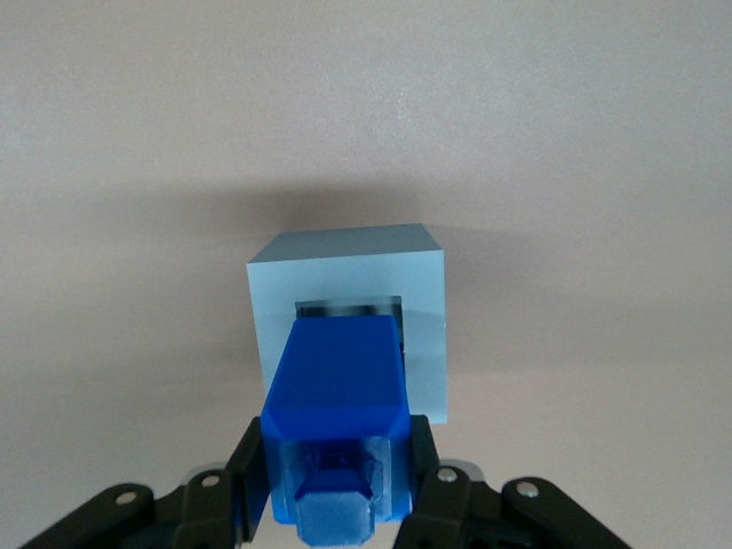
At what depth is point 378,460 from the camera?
0.135 m

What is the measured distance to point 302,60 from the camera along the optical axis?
25.0cm

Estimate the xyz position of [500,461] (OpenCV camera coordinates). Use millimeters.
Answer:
(96, 138, 325)

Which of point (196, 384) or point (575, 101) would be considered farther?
point (196, 384)

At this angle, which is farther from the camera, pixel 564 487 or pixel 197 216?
pixel 564 487

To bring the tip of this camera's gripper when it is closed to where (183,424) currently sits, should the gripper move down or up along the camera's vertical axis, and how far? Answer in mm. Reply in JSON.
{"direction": "down", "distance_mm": 53}

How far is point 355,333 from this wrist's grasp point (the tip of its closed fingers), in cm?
4.1

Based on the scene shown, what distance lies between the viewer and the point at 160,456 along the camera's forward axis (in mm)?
319

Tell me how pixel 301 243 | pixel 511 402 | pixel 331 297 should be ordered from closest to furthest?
pixel 331 297, pixel 301 243, pixel 511 402

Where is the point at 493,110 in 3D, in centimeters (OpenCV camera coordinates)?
(7.2, -9.7, 25.9)

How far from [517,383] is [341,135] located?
8.06 inches

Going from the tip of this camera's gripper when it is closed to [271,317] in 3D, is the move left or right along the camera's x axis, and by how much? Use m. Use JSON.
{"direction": "left", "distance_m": 0.037}

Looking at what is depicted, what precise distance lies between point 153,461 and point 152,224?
0.176m

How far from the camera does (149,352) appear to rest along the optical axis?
0.975 feet

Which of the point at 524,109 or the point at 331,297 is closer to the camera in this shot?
the point at 331,297

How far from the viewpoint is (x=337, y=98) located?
0.841ft

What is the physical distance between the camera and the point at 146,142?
261 millimetres

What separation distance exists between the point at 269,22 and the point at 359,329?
0.182m

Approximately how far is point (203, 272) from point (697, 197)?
317 millimetres

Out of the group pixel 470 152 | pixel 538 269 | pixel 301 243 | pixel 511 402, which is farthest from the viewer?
pixel 511 402

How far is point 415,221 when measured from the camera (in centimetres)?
27.6

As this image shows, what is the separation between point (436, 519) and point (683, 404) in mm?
318

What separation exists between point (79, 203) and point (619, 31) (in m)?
0.336

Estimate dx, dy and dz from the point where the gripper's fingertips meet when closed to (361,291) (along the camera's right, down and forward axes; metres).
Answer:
(0.005, -0.046, 0.051)

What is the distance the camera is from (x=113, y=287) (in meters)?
0.285

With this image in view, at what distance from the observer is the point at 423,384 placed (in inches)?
8.66

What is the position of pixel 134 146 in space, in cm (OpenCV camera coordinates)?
(-14.1, -7.7, 26.1)
